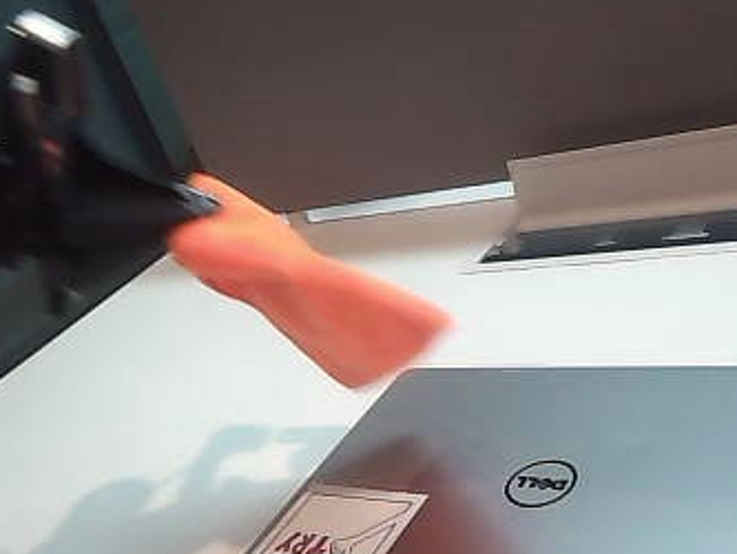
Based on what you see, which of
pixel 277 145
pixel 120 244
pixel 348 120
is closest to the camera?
pixel 120 244

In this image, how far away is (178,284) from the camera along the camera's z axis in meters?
1.167

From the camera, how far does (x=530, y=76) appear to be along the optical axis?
925mm

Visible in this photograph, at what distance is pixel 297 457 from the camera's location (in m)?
0.706

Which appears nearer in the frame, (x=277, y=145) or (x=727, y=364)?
(x=727, y=364)

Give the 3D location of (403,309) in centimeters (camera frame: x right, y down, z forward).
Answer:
(1.9, 1.7, 54.0)

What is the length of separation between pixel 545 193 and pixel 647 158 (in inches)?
4.03

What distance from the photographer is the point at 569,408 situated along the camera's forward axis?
1.960 ft

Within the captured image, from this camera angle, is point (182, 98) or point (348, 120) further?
point (182, 98)

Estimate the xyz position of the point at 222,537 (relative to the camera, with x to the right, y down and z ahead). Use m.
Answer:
(-0.096, 0.171, 0.649)

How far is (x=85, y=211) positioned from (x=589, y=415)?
30.4 centimetres

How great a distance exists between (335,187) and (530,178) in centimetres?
26.4

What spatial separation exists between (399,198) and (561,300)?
34.5 centimetres

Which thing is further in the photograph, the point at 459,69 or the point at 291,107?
the point at 291,107

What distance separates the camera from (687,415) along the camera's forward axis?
551 mm

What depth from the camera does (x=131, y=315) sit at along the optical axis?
113.0cm

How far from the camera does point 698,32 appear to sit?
0.828 metres

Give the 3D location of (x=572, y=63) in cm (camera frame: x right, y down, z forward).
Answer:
(17.7, -18.4, 89.7)

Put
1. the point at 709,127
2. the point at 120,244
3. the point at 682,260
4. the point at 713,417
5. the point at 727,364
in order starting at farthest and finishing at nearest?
the point at 709,127
the point at 682,260
the point at 727,364
the point at 713,417
the point at 120,244

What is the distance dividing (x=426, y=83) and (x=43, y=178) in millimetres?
565

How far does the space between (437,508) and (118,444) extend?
378mm

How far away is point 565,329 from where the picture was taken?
0.734 m

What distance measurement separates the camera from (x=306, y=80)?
1057 mm
